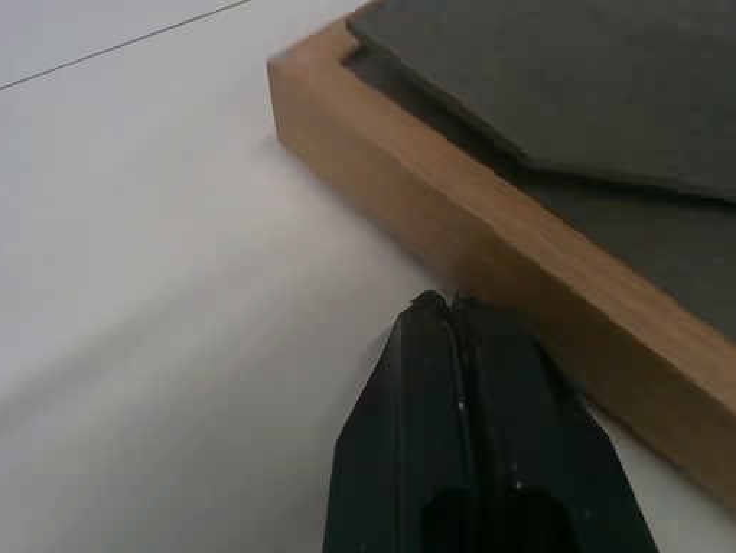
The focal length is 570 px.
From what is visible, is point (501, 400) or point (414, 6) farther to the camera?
point (414, 6)

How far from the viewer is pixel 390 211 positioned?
0.10m

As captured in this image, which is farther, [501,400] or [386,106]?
[386,106]

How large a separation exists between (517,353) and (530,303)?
0.069 ft

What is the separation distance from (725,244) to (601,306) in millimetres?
29

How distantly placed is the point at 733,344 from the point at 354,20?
0.273 ft

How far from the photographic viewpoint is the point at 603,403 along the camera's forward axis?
0.297ft

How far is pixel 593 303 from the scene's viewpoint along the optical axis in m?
0.08

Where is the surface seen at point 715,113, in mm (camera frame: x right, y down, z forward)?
(65, -31, 101)

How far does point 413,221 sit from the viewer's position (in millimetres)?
99

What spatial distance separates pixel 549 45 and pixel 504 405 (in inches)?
2.94

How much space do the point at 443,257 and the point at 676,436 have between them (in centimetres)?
4.6

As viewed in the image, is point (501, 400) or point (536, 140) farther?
point (536, 140)

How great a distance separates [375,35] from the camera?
101 mm

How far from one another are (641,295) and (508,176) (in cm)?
2.9

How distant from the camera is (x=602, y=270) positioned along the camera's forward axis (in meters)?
0.08

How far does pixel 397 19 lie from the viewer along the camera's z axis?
0.10 m

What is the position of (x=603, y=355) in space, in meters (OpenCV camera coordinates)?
(0.036, 0.012, 0.084)

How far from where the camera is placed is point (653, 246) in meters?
0.09

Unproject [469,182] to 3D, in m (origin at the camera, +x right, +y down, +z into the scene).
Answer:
(0.017, -0.015, 0.091)

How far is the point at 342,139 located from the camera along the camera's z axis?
100mm
